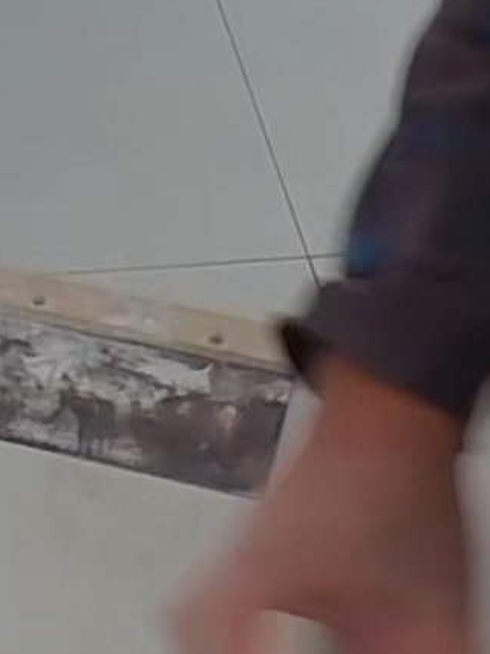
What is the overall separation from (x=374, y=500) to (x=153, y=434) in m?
0.27

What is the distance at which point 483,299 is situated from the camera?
0.28m

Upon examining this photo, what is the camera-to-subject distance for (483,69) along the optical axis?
29.7cm

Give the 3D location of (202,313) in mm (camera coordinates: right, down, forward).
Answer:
(-25, -7, 548)

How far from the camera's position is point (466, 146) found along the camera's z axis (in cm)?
29.2

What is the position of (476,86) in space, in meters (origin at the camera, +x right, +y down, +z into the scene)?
(0.067, -0.068, 0.297)

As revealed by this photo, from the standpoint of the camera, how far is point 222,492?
48.3cm

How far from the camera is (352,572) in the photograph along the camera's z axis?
9.37 inches

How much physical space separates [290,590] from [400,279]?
9.4 centimetres

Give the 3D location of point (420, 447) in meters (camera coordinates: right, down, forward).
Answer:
(0.048, 0.034, 0.263)

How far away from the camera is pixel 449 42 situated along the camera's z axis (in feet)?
1.00

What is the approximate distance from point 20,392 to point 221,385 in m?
0.11

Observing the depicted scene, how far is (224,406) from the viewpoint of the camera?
0.52 m

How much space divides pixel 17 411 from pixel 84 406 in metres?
0.04

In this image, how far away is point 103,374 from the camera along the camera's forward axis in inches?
20.76

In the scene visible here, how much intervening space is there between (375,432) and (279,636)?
0.07 meters

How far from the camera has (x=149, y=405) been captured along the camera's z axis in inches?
20.33
